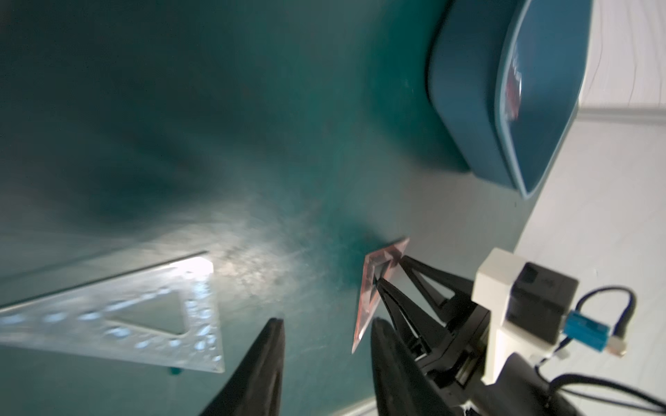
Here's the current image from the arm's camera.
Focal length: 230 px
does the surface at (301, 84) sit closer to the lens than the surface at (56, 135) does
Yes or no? no
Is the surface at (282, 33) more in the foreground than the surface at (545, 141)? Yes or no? yes
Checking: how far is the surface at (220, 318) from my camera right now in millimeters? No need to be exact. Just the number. 147
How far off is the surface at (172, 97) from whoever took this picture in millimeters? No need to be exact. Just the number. 102
